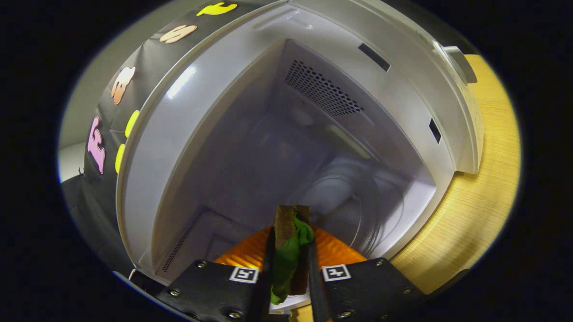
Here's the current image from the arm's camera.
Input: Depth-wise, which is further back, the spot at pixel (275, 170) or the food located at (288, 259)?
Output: The spot at pixel (275, 170)
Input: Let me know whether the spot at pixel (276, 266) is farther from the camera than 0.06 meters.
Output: Yes
